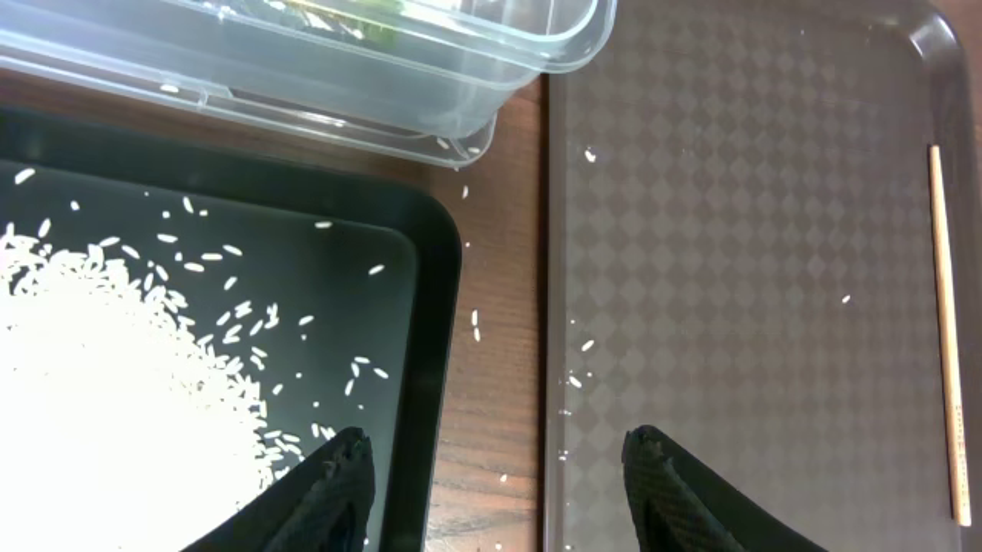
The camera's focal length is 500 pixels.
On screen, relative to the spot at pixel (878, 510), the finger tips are higher.
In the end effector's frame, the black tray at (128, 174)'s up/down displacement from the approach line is 0.025m up.
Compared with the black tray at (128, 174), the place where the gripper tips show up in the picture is lower.
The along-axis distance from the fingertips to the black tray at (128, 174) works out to 0.115m.
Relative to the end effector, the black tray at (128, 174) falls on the left.
